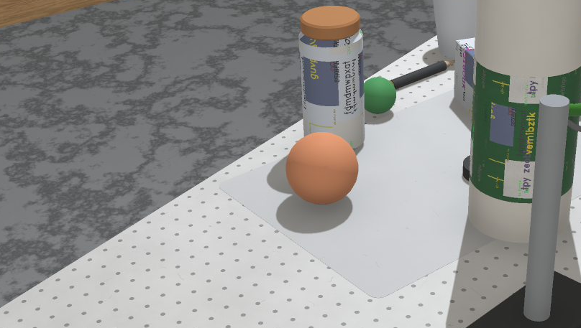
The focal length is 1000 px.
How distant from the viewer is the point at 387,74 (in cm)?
116.7

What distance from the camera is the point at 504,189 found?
0.83m

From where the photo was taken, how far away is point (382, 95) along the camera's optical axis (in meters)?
1.05

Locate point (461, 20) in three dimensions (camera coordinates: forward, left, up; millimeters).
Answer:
(1165, -200, 168)

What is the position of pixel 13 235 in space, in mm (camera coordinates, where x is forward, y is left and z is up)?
(2603, 726, -188)

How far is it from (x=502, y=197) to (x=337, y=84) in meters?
0.21

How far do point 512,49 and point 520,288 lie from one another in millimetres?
191

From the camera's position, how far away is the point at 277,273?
2.728ft

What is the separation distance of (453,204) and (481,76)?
0.15 m

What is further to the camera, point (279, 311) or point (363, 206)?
point (363, 206)

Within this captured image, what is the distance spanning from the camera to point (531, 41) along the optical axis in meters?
0.76

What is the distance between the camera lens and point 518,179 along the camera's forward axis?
0.82 meters

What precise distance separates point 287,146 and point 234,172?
0.07 m

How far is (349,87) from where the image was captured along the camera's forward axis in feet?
3.16

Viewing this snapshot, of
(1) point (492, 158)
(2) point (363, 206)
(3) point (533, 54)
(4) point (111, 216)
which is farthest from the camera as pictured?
(4) point (111, 216)

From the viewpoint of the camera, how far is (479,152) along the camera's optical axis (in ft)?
2.74

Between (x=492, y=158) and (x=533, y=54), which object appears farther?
(x=492, y=158)
